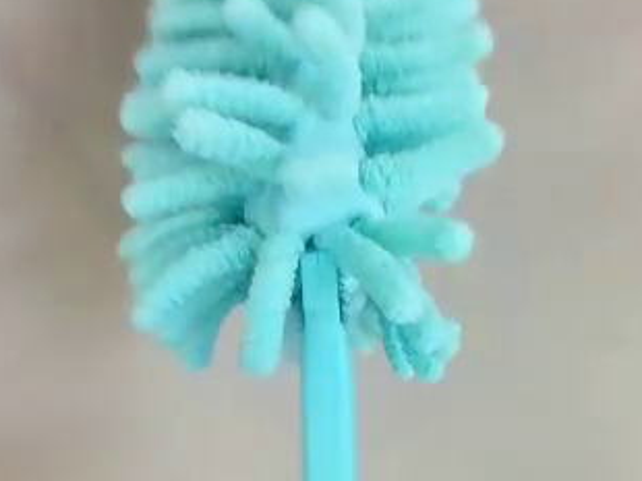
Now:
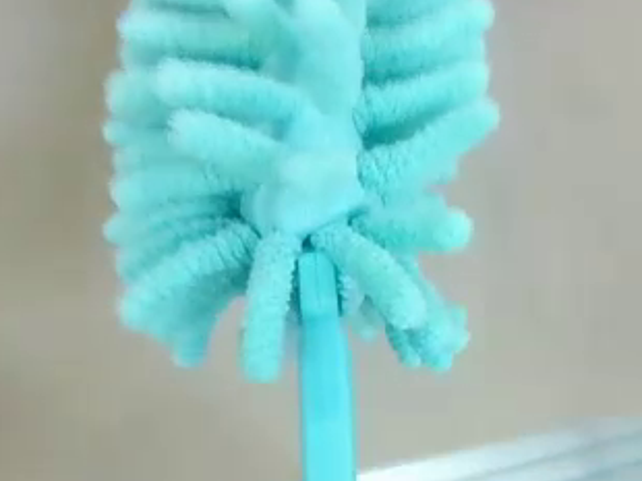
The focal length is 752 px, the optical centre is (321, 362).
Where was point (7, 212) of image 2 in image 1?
out of view
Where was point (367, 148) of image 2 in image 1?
moved
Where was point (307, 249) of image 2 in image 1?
moved
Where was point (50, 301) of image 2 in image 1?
out of view
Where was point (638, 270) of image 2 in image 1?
out of view
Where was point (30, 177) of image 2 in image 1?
out of view
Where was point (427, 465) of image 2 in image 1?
out of view
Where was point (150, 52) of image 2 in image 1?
moved
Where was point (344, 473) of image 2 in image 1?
moved
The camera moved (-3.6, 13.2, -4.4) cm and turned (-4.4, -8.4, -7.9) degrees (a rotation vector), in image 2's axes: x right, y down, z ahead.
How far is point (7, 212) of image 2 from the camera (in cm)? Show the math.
Same point in image 1: out of view, so can't triangulate
Depth by eye ≈ 29.1 cm
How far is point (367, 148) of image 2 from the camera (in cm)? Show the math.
Same point in image 1: it moved, so can't triangulate
Depth by eye ≈ 13.0 cm
